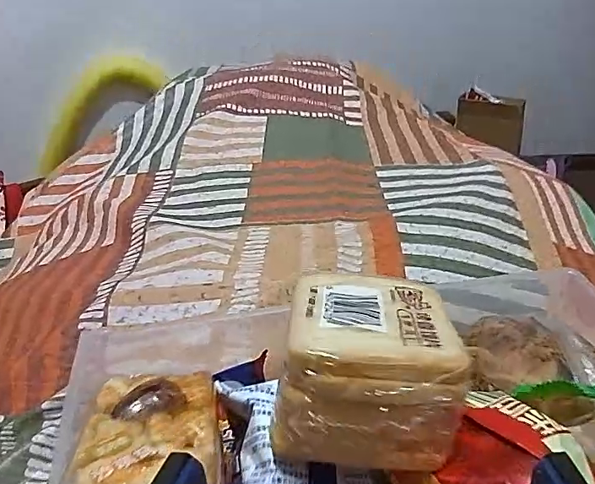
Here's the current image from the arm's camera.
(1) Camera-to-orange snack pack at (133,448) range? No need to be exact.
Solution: 145mm from the camera.
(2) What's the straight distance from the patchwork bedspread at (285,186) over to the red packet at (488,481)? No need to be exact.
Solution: roughly 357mm
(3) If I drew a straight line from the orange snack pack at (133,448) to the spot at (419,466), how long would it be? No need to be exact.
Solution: roughly 88mm
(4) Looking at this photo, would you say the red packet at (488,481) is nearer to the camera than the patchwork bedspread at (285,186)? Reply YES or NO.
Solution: YES
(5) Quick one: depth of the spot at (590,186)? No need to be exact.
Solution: Looks like 1880mm.
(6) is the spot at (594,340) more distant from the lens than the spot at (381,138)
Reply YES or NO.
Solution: NO
